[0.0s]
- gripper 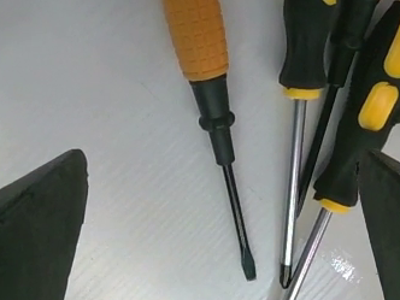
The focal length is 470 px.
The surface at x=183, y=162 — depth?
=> 21.5 centimetres.
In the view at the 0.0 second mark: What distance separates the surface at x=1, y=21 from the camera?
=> 18.4 centimetres.
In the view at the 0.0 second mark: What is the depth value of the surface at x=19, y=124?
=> 19.7 centimetres.
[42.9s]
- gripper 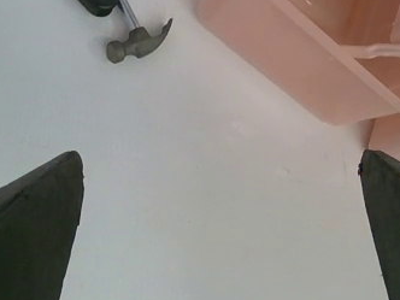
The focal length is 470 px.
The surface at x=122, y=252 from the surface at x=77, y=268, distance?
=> 3.3 centimetres.
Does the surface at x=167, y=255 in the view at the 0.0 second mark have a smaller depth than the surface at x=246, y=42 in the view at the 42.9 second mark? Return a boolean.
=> True
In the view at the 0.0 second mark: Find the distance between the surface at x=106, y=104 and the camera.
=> 20.1 centimetres.
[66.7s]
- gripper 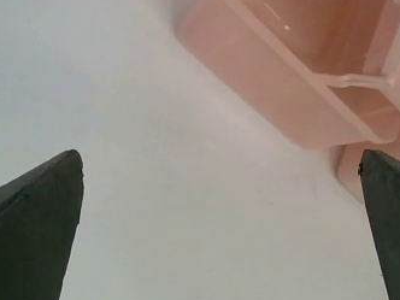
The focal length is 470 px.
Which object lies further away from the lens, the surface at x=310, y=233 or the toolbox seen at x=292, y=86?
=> The surface at x=310, y=233.
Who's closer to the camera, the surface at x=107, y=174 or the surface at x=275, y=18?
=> The surface at x=107, y=174.
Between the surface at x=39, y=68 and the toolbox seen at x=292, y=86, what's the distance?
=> 20.9 centimetres.
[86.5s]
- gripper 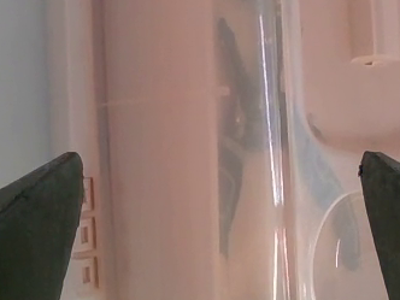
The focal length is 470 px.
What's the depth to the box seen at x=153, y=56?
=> 20.3 centimetres.
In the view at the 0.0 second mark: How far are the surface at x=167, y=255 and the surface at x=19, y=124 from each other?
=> 8.8 centimetres.
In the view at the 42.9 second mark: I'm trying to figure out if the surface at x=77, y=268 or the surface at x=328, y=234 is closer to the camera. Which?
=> The surface at x=77, y=268.
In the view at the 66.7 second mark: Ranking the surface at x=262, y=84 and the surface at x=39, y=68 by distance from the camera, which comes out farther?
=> The surface at x=262, y=84.
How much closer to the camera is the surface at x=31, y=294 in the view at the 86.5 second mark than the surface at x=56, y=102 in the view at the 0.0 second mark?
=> 8.2 centimetres.
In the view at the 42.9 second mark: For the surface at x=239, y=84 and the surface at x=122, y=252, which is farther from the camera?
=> The surface at x=239, y=84.
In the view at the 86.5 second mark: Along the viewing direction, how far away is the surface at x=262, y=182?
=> 18.7 centimetres.
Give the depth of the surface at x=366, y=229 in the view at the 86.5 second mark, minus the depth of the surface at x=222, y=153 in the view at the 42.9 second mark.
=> -19.8 centimetres.
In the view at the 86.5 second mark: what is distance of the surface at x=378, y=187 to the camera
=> 13.1 centimetres.
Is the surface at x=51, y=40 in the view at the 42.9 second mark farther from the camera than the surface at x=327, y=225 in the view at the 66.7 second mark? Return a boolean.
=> False
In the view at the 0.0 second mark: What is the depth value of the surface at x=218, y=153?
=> 20.9 centimetres.
